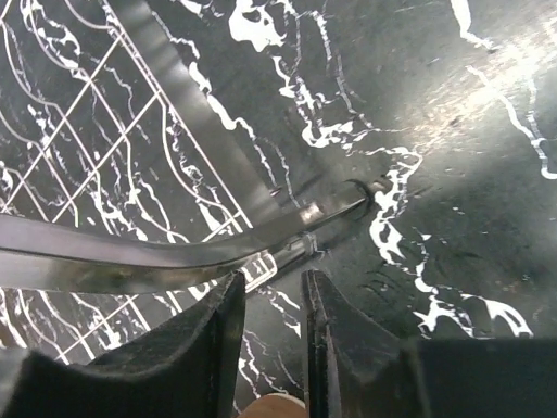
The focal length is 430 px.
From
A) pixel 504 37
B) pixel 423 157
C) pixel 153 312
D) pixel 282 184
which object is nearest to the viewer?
pixel 504 37

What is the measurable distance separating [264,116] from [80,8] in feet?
0.579

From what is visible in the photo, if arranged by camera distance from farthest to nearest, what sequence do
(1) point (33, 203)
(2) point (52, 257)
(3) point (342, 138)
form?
(1) point (33, 203)
(3) point (342, 138)
(2) point (52, 257)

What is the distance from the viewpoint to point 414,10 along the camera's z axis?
21.2cm

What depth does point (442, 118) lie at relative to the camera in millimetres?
215

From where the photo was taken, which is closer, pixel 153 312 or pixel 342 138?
pixel 342 138

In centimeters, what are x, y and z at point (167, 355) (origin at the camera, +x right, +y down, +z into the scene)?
(-1.9, 2.5, 7.3)

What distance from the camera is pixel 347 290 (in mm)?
261

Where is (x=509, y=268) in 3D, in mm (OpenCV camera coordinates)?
(118, 31, 212)

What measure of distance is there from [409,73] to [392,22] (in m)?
0.027

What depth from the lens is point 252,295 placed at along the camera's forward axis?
300mm

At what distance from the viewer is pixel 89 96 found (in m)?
0.342

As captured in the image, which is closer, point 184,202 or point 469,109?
point 469,109

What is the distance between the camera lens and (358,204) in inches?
9.59

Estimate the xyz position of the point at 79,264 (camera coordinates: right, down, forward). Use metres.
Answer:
(-0.049, 0.014, 0.107)

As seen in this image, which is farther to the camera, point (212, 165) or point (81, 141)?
point (81, 141)

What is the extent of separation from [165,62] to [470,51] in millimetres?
195

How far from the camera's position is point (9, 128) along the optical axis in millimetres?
405

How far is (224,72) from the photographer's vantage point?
0.275 metres

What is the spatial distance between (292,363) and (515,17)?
0.240m

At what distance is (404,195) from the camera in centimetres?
23.2

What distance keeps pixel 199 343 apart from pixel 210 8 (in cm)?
24.3

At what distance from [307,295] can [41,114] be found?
0.349 metres
